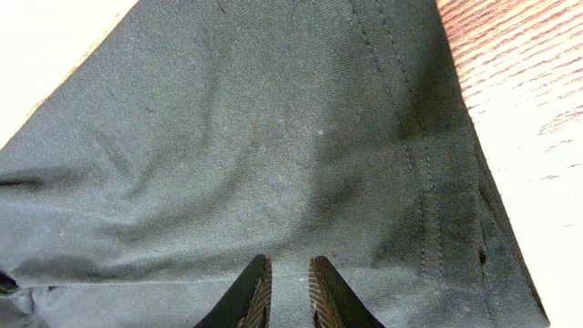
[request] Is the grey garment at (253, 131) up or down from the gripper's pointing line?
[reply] Up
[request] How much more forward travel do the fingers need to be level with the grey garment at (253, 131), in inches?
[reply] 2.2 inches
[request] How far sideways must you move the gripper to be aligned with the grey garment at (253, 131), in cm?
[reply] Left: 1.6 centimeters
